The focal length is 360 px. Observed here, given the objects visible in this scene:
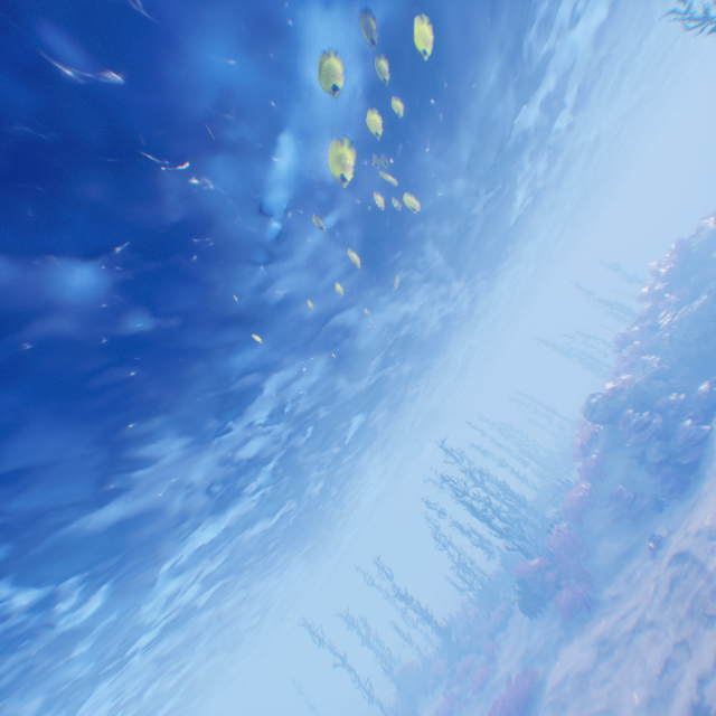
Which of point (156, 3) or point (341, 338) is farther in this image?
point (341, 338)

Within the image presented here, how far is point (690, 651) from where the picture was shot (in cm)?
711

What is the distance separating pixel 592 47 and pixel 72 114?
873 inches

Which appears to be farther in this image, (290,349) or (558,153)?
(558,153)

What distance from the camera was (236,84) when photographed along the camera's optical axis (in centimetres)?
616

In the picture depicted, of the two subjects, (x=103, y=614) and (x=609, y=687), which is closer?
(x=609, y=687)

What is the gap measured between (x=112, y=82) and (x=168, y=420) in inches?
290

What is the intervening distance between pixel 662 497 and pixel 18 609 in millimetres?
20276

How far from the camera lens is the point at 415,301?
1823cm

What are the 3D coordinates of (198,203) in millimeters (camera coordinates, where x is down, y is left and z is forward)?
(-2959, 3044, 6836)

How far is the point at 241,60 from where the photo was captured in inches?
236

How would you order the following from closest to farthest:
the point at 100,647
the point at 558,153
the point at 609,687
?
the point at 609,687 < the point at 100,647 < the point at 558,153

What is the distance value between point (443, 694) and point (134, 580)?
53.0 feet

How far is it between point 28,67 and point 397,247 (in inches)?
428

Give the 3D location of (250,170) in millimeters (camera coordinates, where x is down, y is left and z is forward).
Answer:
(-3799, 2189, 7258)

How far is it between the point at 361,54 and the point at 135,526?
14.2 meters

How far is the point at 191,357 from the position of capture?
29.3 ft

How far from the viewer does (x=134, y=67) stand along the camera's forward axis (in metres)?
5.04

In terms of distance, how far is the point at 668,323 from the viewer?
55.0ft

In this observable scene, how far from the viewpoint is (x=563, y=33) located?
13883 mm

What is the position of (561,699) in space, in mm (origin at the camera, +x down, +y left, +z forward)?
(10181, -6049, 10664)

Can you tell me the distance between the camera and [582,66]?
1720 centimetres

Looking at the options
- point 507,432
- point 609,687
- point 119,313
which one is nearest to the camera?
point 119,313
